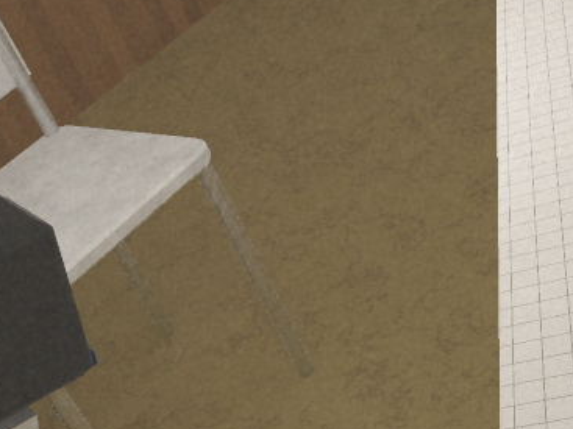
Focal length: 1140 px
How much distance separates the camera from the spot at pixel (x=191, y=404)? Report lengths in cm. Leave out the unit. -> 197
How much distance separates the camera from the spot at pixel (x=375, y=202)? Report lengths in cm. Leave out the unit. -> 228
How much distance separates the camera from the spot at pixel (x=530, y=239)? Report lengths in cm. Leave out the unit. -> 74
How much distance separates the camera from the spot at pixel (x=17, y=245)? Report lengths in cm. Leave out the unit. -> 32
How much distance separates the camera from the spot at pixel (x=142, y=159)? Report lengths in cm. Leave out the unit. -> 173
